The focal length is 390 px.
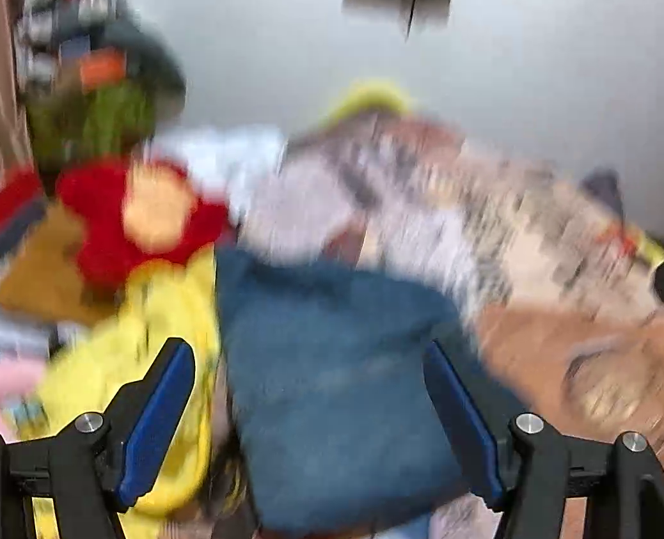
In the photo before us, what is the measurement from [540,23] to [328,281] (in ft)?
5.153

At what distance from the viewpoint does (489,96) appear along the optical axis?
56.98 inches

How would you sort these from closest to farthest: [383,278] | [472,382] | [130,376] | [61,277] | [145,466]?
1. [145,466]
2. [472,382]
3. [130,376]
4. [383,278]
5. [61,277]

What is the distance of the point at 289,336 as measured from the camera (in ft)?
1.149

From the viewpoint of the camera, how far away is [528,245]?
1.752 ft

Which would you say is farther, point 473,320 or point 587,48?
point 587,48

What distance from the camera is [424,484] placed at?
0.829 ft

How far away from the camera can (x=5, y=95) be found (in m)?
1.060

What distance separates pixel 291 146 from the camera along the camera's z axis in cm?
81.6

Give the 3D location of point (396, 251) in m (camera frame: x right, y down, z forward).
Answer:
(0.093, -0.025, 0.557)

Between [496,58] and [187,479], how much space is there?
5.538ft

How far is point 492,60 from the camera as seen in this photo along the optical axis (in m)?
1.352

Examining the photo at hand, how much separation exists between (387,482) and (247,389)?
135mm

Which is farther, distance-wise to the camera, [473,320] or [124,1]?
[124,1]

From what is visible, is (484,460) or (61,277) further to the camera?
(61,277)

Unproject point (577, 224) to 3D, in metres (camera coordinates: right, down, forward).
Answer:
(0.443, -0.073, 0.603)

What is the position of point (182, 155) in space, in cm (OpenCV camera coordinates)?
(-35.0, -26.5, 84.8)

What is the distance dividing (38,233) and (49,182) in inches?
42.61

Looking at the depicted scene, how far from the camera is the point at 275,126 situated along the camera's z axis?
1654 mm

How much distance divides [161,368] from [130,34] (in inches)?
64.14

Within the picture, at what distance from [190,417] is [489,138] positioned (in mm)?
1648

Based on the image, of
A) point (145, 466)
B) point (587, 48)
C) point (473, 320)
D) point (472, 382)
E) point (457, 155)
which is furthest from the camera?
point (587, 48)

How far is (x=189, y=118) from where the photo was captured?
1.658 meters
